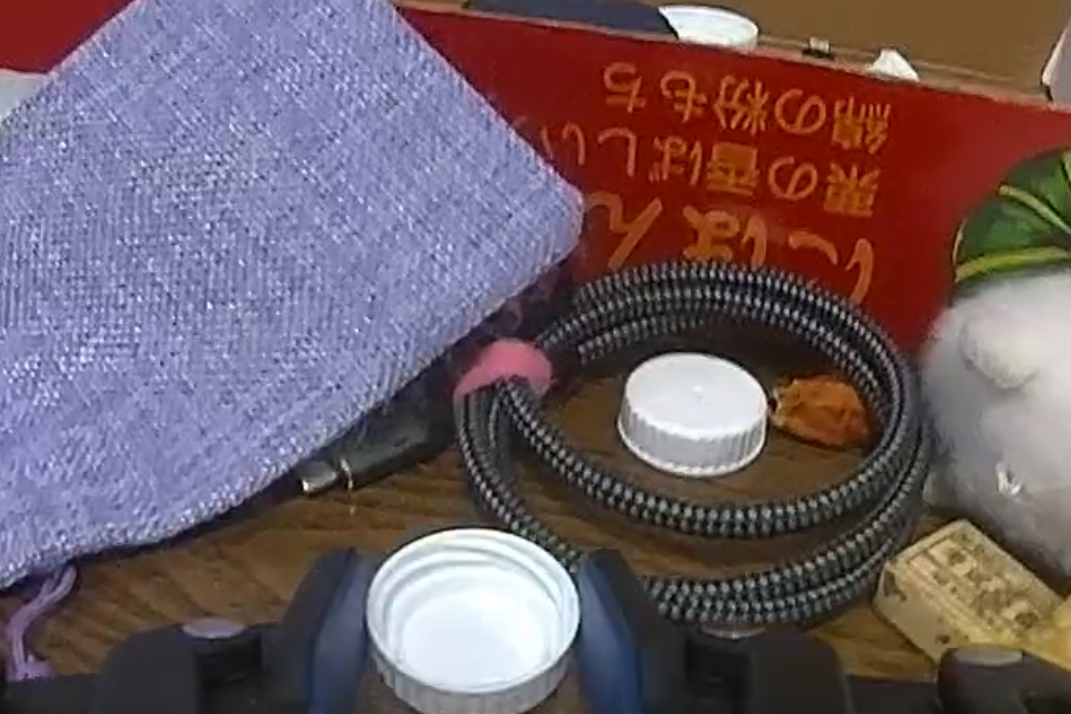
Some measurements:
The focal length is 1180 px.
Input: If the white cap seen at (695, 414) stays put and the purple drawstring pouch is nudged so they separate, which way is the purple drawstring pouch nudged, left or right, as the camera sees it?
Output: left
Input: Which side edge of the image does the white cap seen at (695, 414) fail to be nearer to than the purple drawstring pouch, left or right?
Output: left
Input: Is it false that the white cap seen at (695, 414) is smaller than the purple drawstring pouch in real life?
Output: no
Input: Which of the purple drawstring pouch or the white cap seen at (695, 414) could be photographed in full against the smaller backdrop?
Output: the white cap
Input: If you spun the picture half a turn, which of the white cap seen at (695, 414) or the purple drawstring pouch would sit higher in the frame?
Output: the white cap
